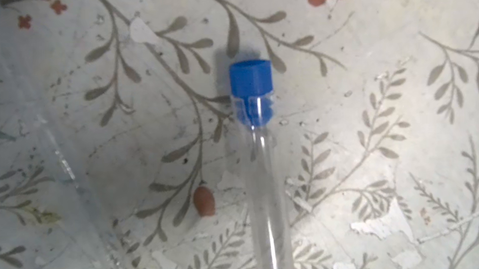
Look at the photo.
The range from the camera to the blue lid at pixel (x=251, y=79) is 0.095 metres.
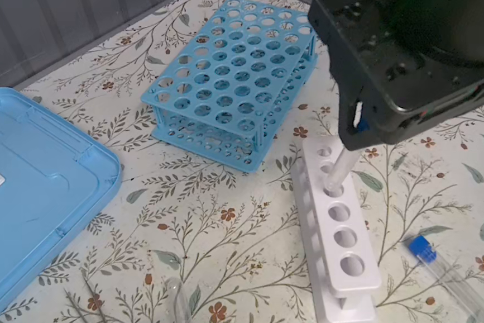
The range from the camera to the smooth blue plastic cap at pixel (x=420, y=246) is 0.323 metres.
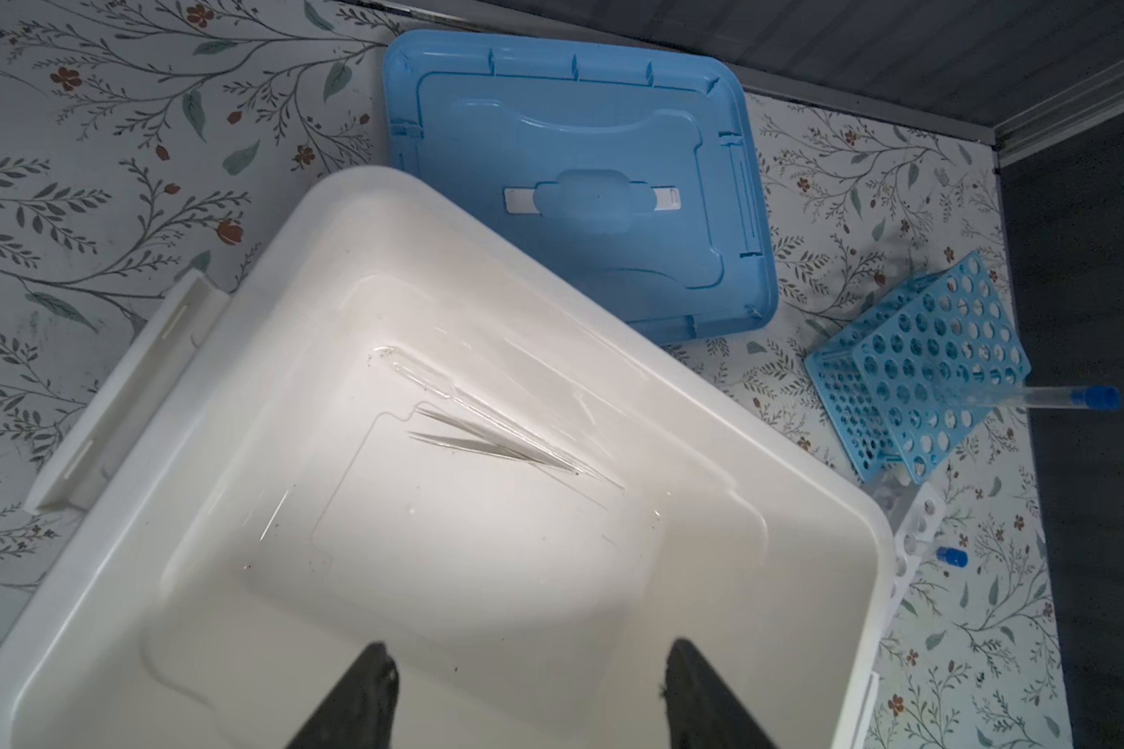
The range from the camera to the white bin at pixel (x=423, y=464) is 0.352 metres.
